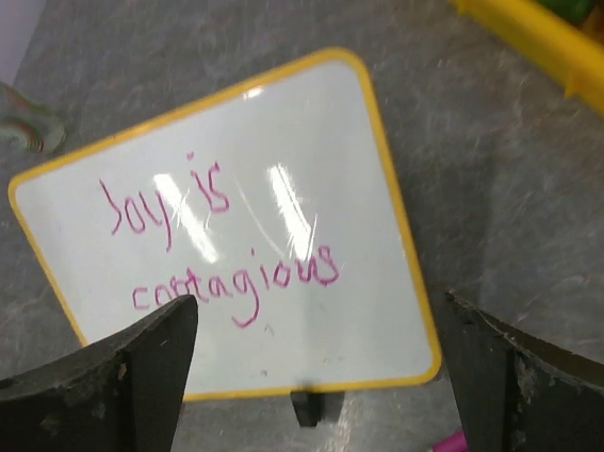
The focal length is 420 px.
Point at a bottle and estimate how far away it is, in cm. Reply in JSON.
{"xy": [19, 121], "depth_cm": 51.9}
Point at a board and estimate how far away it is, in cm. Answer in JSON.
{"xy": [251, 201], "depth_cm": 26.6}
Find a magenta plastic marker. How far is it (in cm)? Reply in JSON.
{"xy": [450, 449], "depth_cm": 27.3}
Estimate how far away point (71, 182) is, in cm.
30.2
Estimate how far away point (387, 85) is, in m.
0.379
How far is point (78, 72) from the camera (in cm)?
60.5
